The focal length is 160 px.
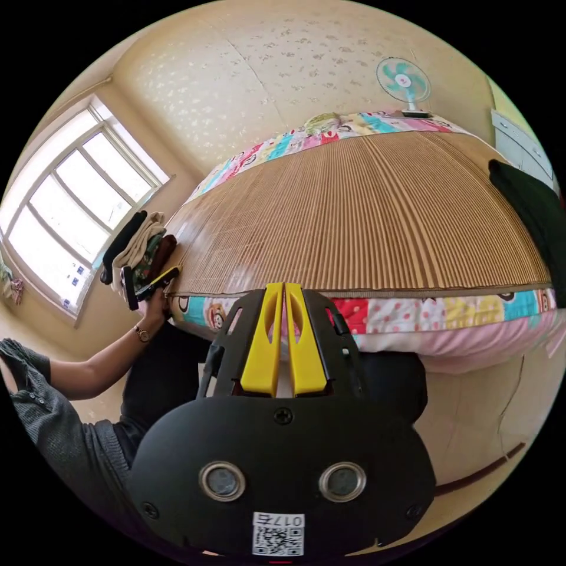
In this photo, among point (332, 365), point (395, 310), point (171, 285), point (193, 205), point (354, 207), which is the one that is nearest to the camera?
point (332, 365)

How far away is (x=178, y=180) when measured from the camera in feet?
4.389

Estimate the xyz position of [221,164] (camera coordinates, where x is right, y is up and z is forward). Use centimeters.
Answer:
(-61.0, 125.7, 132.1)

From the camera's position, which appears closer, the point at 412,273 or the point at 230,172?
the point at 412,273

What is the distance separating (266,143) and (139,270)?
1292mm

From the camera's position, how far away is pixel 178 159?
126.7 centimetres

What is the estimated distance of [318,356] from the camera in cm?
6.9

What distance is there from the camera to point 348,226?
25.9 cm

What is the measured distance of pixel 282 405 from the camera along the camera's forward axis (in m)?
0.047

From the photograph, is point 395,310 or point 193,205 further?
point 193,205

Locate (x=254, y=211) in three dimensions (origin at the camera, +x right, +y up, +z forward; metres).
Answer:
(-0.076, 0.217, 0.436)

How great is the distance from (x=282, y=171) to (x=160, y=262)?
59.7 cm

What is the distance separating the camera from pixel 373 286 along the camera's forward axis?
0.191 m

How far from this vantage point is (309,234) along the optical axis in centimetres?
28.7

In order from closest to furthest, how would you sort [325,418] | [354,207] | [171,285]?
[325,418]
[354,207]
[171,285]

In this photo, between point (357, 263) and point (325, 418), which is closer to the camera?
point (325, 418)

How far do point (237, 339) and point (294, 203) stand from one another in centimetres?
37.5

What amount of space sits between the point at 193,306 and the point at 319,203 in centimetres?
36.6

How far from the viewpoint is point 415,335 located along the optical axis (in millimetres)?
148

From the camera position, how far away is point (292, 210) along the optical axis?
354 mm

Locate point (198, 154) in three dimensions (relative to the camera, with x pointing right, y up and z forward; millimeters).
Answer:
(-872, 1407, 1259)

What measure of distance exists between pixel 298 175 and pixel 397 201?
1.097ft

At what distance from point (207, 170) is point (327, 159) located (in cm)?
163.4
